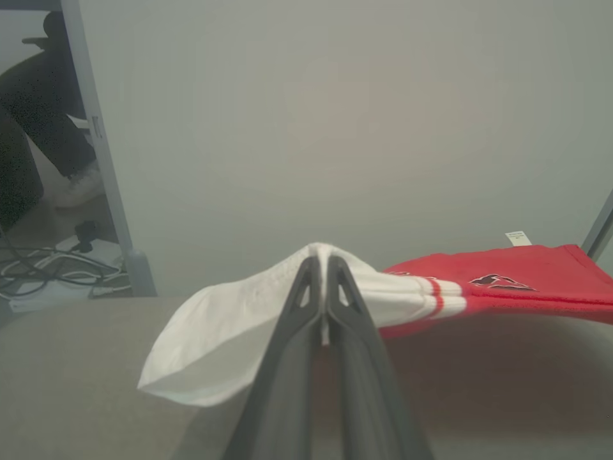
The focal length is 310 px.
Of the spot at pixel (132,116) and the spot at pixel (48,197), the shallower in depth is the spot at pixel (132,116).
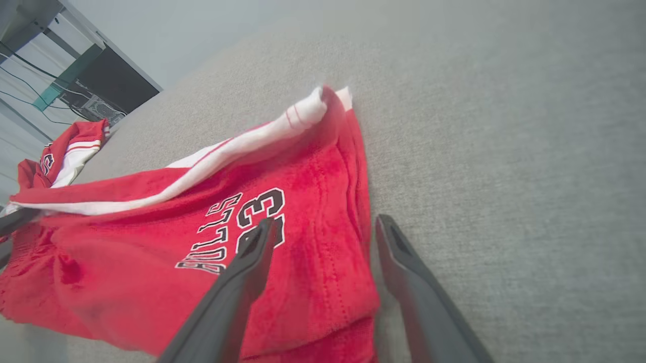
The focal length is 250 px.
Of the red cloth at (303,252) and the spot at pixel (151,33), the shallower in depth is the red cloth at (303,252).
